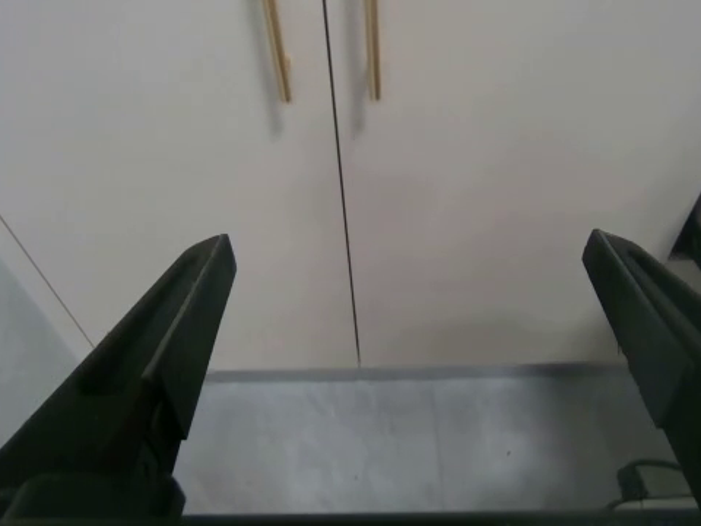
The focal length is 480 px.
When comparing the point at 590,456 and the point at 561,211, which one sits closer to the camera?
the point at 561,211

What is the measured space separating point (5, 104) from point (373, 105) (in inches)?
13.53

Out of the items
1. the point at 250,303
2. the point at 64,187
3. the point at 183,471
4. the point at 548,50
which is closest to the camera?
the point at 548,50

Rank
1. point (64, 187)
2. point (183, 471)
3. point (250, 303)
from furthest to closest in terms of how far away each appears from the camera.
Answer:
point (183, 471)
point (250, 303)
point (64, 187)

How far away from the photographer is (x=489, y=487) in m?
0.736

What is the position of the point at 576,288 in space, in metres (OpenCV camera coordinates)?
(0.308, 0.035, 0.630)

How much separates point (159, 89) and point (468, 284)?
423 millimetres

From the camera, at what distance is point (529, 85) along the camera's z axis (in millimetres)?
432

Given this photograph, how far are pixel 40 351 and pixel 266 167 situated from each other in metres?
0.443

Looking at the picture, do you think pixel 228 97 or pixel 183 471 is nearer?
pixel 228 97

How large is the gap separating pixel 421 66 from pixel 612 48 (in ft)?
0.559

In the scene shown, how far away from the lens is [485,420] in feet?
2.695

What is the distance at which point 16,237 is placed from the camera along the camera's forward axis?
57.2cm

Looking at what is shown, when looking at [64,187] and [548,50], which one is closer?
[548,50]

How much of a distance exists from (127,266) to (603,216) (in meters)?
0.583

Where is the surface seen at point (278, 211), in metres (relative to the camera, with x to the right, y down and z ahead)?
(-0.081, -0.059, 0.542)

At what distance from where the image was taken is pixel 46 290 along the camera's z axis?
2.083 feet

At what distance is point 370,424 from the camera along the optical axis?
0.839 metres

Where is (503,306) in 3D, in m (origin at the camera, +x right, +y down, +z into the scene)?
(0.216, 0.061, 0.660)

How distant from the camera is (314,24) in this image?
1.310 feet

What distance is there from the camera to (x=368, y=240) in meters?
0.573

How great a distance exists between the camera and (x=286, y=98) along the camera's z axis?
43.2cm

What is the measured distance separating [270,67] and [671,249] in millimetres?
525
